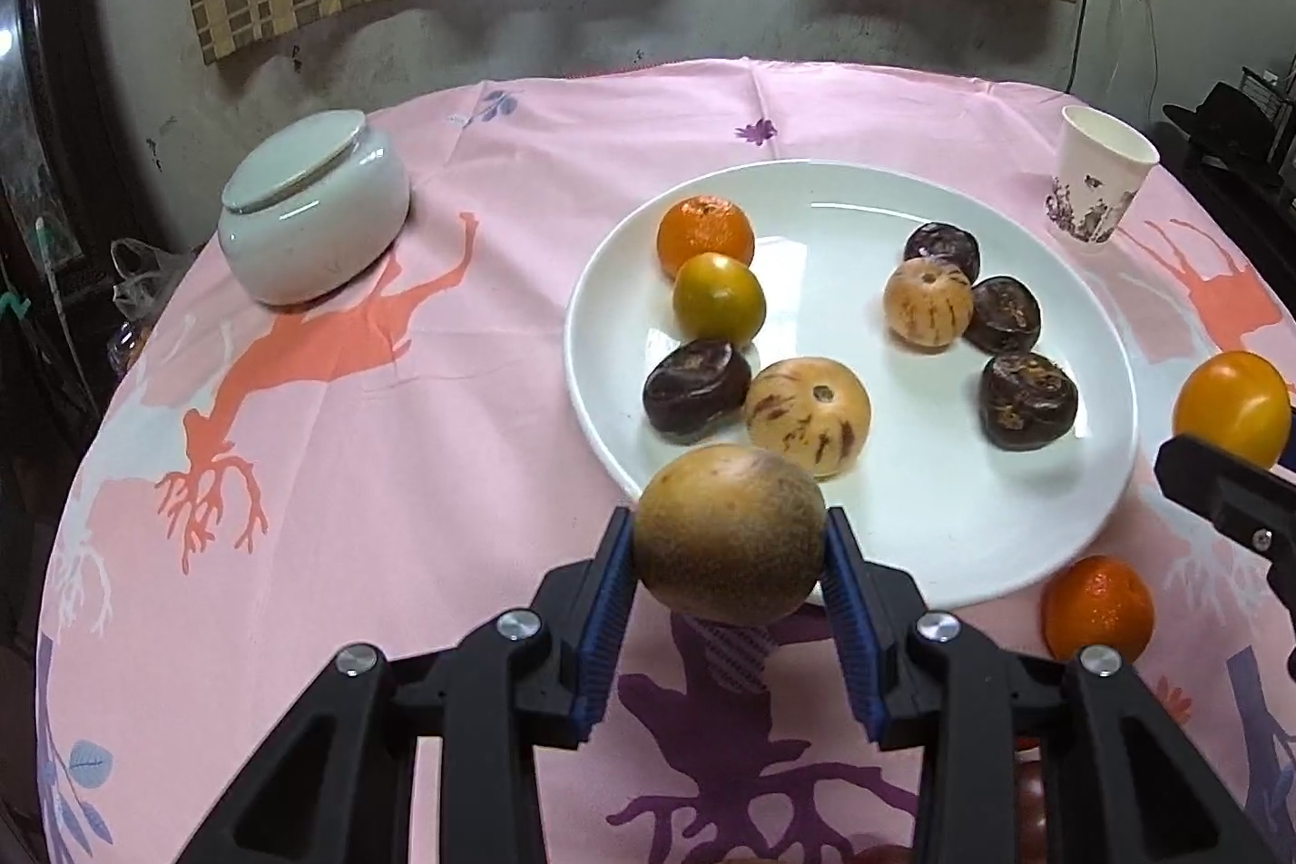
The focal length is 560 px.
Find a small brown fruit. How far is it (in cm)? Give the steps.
Location: (809, 410)
Endpoints: (754, 380), (865, 440)
Size in pixels = √((865 − 754)² + (440 − 380)²) = 126 px
True size ≈ 4.4 cm
Distance = focal length × true size ÷ size in pixels = 560 × 4.4 ÷ 126 = 19.6 cm
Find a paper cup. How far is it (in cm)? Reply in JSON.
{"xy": [1106, 160], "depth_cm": 25.7}
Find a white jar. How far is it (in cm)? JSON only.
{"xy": [315, 205], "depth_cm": 23.7}
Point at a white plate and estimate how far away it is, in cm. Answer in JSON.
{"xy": [980, 521], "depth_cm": 19.2}
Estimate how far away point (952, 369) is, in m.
0.242
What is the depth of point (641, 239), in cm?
26.2
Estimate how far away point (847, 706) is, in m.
0.155
